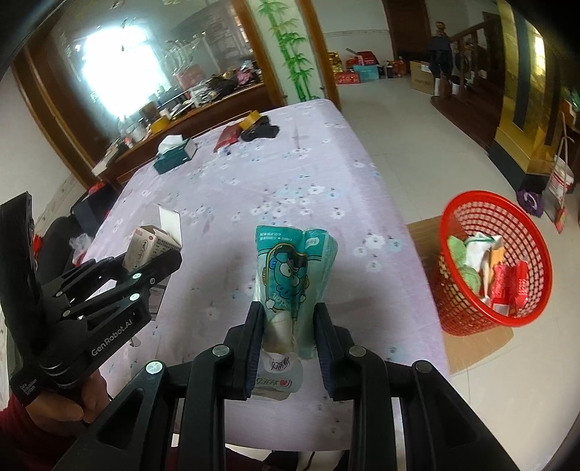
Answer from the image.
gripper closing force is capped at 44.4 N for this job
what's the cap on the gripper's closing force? 44.4 N
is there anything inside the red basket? yes, a few packets
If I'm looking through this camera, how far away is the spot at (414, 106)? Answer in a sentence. It's 194.3 cm away.
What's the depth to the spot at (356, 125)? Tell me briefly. Looks like 193.9 cm.
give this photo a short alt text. a black gripper holds a clear and green packet over a table with a patterned cloth, with a red basket off to the right.
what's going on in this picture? a two-jawed black gripper is holding a shiny packet above a cloth-covered table in a home, with a red basket of packets nearby.
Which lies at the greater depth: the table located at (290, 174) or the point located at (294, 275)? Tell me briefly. Looks like the table.
